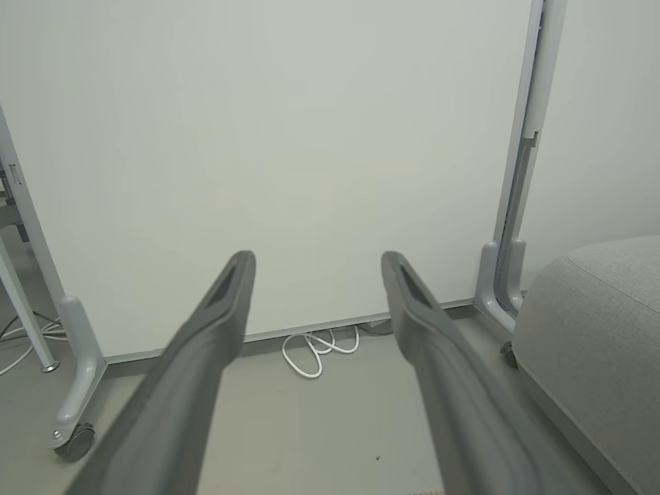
point [353, 113] distance from lens - 0.633 m
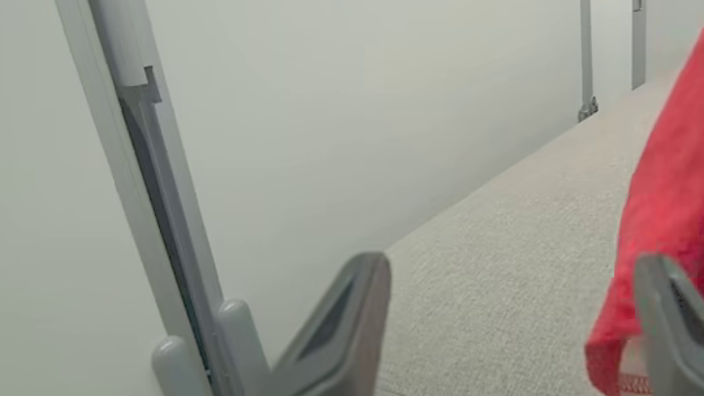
point [203, 280] distance from lens - 0.730 m
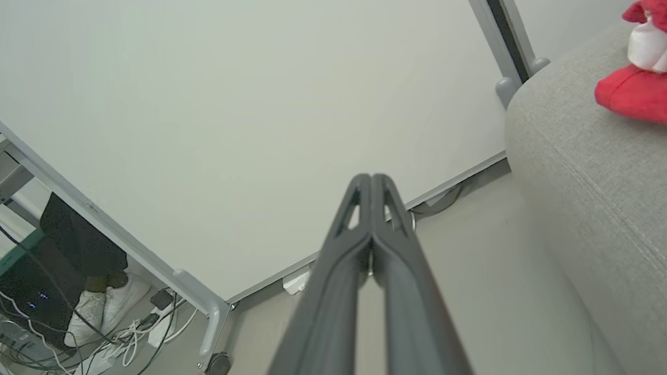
point [15, 141] distance from lens - 0.814 m
